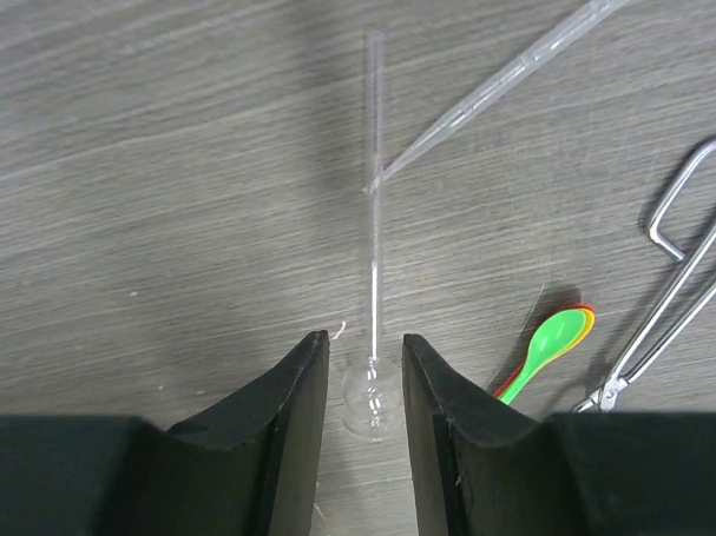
How far off is the green spoon from the hand's fingertips, in mm? Roughly is fine. Number only.
Answer:
108
